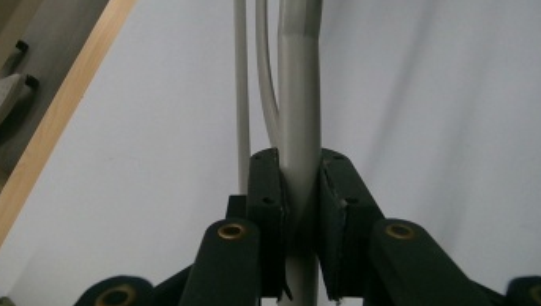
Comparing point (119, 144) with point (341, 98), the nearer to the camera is point (341, 98).
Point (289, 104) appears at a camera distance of 9.7 centimeters.
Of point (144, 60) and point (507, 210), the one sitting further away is point (144, 60).
